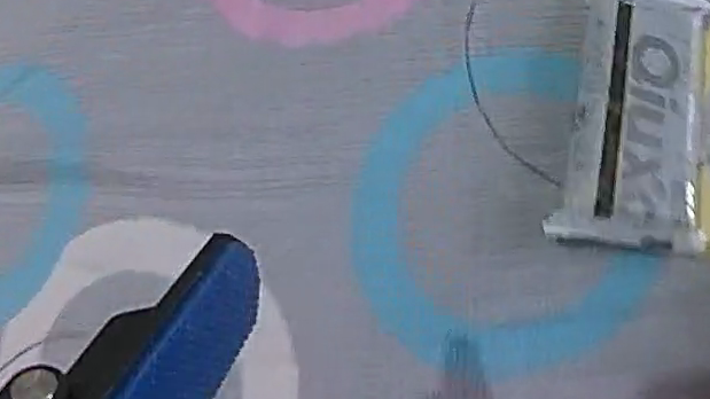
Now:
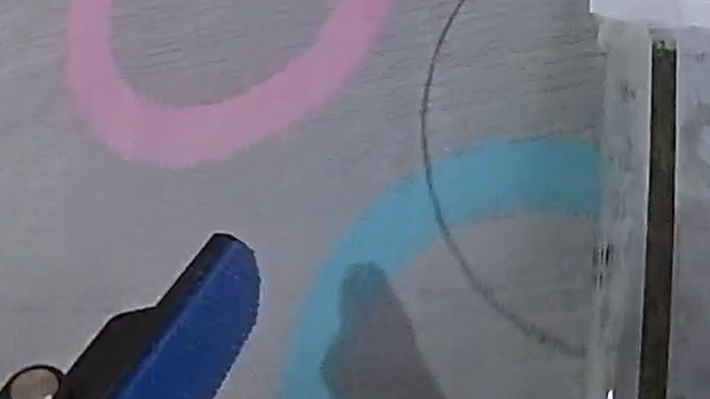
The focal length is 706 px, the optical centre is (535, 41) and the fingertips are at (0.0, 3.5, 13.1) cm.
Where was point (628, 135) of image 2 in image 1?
[599, 47]
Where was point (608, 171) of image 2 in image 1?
[585, 67]
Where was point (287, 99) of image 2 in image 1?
[374, 11]
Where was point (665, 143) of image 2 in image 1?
[622, 56]
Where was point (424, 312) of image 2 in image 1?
[458, 149]
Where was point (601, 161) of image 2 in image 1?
[581, 62]
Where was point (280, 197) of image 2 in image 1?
[365, 71]
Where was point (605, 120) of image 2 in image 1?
[585, 40]
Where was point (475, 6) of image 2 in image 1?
out of view
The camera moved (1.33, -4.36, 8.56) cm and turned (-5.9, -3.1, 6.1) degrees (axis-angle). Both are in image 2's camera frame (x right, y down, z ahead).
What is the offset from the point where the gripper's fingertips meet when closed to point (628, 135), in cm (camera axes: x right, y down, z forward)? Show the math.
Match in image 1: (599, 47)
Lens distortion: small
Without the rotation = (599, 47) rotated by (5.9, 3.1, -6.1) degrees = (634, -35)
Parallax in y = -35 - 135 = -170 px
Pixels from centre = -35 - 41 = -76 px
Depth = (focal length · move down - pixels from centre · move ahead) / parallax = (706 · (-4.36) - (-76) · 8.56) / (-170) = (-3078.16 - (-650.56)) / (-170) = -2427.6 / (-170) = 14.3 cm
Right of the camera = (x - centre x) · depth / focal length = (628 - 535) · 14.3 / 706 = 1.9 cm
Down from the camera = (y - centre y) · depth / focal length = (135 - 41) · 14.3 / 706 = 1.9 cm
Offset = (right, down, depth) - fingertips = (1.9, 1.9, 14.3) - (0.0, 3.5, 13.1) = (1.9, -1.6, 1.2) cm
If I closed now, would that point be between the fingertips? no
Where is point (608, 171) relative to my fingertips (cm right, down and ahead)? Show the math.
Match in image 1: (585, 67)
Lens distortion: small
Without the rotation = (585, 67) rotated by (5.9, 3.1, -6.1) degrees = (622, -13)
Parallax in y = -13 - 171 = -184 px
Pixels from centre = -13 - 41 = -54 px
Depth = (focal length · move down - pixels from centre · move ahead) / parallax = (706 · (-4.36) - (-54) · 8.56) / (-184) = (-3078.16 - (-462.24)) / (-184) = -2615.92 / (-184) = 14.2 cm
Right of the camera = (x - centre x) · depth / focal length = (608 - 535) · 14.2 / 706 = 1.5 cm
Down from the camera = (y - centre y) · depth / focal length = (171 - 41) · 14.2 / 706 = 2.6 cm
Offset = (right, down, depth) - fingertips = (1.5, 2.6, 14.2) - (0.0, 3.5, 13.1) = (1.5, -0.9, 1.1) cm
If I closed now, would that point be between the fingertips? maybe
